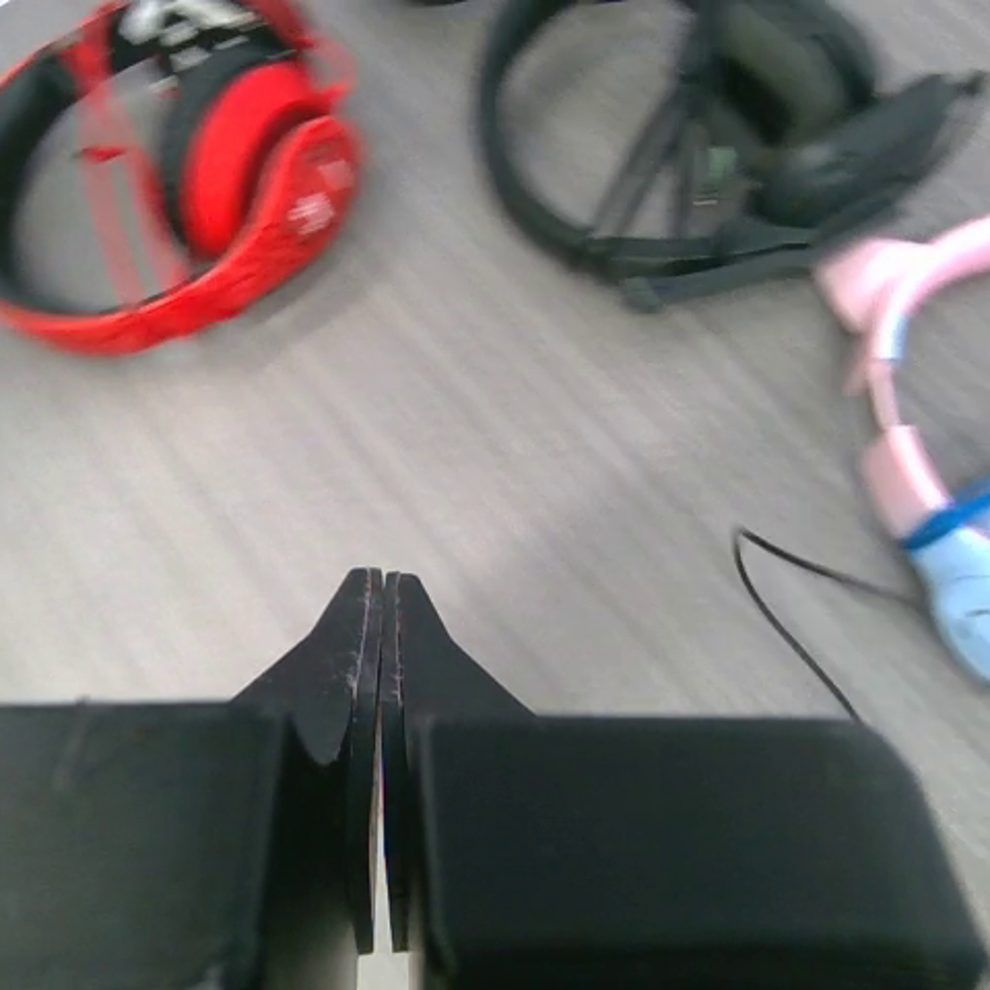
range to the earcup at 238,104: 30 cm
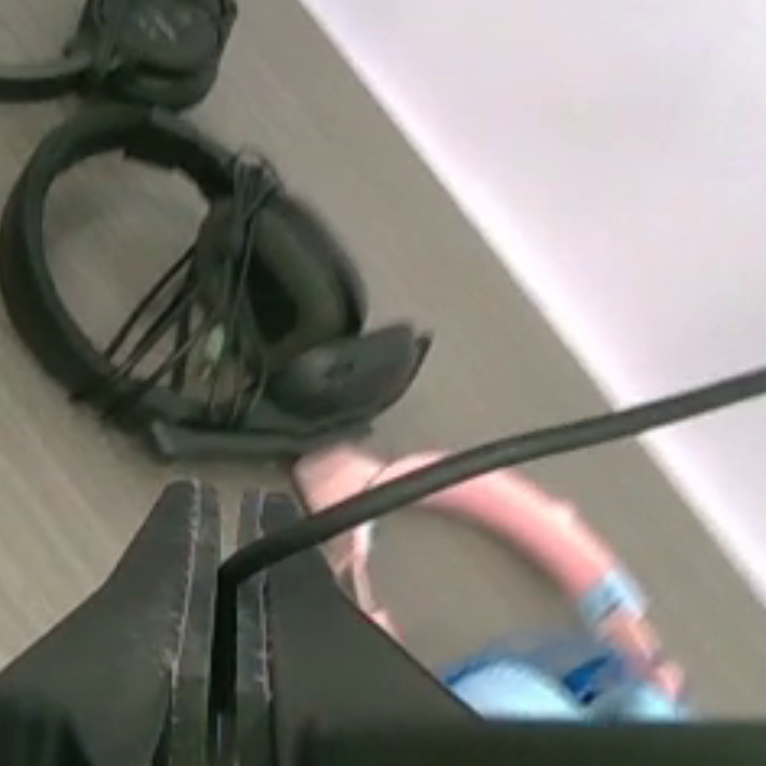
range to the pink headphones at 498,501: 61 cm
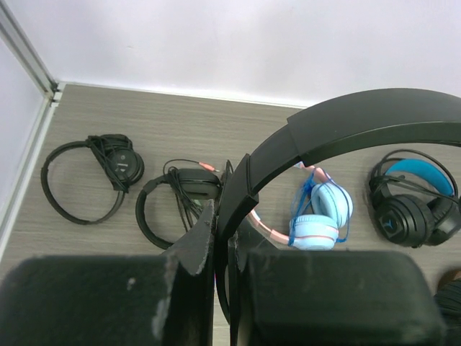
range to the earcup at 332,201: 52 cm
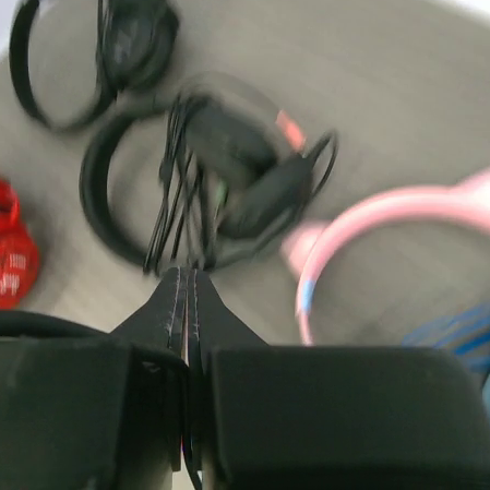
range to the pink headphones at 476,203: 30 cm
